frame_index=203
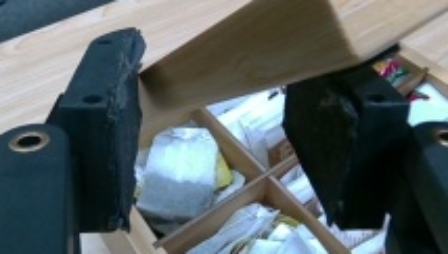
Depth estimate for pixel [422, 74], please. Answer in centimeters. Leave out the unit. 30.3
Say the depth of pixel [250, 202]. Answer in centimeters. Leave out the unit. 24.3
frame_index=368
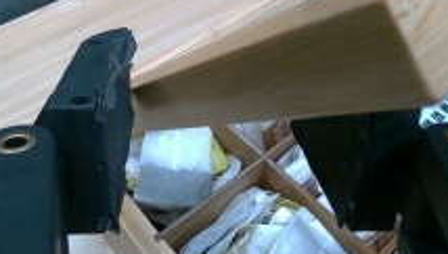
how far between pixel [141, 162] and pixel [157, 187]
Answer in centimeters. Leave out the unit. 1.9
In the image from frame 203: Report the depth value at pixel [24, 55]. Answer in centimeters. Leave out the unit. 40.6
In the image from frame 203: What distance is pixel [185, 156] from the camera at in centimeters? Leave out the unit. 26.1
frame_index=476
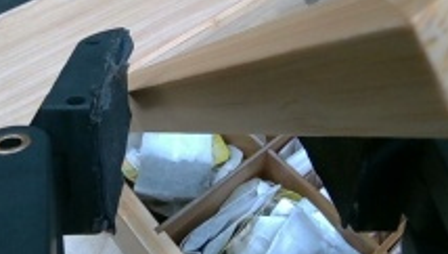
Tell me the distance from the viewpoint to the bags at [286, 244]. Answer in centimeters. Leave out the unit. 21.6
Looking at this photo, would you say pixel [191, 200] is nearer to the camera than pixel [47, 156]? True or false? false
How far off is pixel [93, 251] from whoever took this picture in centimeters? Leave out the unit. 27.7
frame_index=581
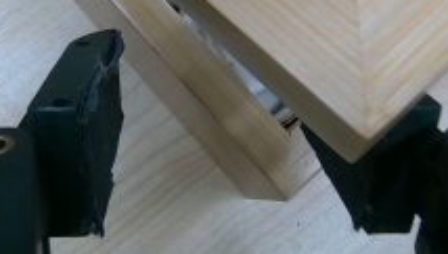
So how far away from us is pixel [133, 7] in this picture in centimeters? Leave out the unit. 12.0
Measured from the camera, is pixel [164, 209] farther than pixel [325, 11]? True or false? true
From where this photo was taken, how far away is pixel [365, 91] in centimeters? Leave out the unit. 6.7
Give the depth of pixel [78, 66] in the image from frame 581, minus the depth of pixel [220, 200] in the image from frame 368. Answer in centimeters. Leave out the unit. -13.7
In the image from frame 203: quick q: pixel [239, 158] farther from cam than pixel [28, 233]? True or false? true
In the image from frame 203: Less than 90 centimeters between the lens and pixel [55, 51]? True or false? true
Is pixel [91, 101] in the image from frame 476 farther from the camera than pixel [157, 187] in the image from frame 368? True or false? false
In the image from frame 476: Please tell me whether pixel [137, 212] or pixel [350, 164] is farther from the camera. pixel [137, 212]
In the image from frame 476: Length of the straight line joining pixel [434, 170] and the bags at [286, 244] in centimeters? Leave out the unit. 14.7
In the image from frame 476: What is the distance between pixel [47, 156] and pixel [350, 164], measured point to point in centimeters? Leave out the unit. 5.4
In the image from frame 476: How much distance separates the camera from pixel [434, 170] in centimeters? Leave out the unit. 7.6
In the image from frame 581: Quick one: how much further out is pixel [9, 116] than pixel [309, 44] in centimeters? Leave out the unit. 11.8
